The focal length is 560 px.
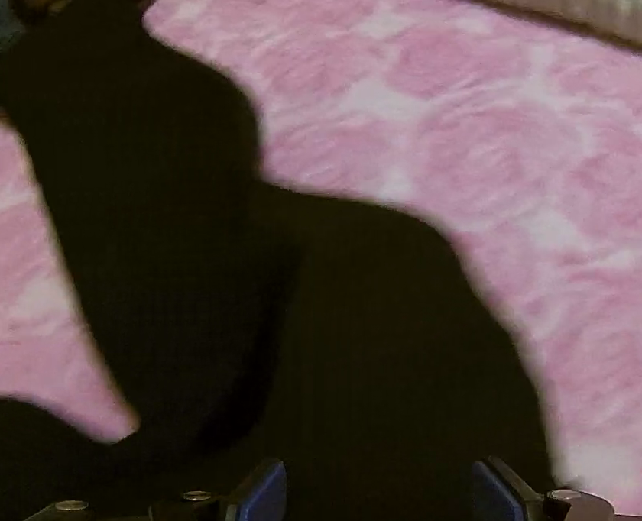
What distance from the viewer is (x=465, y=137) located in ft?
1.393

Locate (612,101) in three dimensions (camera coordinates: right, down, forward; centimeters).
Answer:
(24.7, -14.5, 42.5)

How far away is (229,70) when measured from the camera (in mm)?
539

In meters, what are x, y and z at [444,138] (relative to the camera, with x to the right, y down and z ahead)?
(0.095, -0.097, 0.427)

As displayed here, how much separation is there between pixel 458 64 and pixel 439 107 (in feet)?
0.223

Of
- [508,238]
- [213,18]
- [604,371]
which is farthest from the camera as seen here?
[213,18]

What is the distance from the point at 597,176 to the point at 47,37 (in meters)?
0.604

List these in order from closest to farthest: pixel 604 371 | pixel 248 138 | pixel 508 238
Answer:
pixel 604 371, pixel 508 238, pixel 248 138

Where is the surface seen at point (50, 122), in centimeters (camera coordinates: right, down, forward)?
(-26.4, -14.1, 49.5)

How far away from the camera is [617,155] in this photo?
15.22 inches

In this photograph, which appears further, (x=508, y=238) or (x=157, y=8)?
(x=157, y=8)

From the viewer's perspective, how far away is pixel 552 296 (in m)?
0.321

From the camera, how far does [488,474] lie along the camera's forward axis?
112 millimetres

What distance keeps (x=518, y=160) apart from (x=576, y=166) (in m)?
0.045

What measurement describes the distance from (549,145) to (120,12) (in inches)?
20.13

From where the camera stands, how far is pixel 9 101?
1.733ft

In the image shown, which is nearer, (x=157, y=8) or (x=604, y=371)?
(x=604, y=371)

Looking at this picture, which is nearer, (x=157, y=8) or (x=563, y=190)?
(x=563, y=190)

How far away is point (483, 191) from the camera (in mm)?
387

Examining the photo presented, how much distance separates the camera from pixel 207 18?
2.045 ft

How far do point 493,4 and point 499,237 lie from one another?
0.331 m

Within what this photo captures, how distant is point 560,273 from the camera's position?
1.089ft

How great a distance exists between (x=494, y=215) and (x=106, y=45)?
0.455 metres
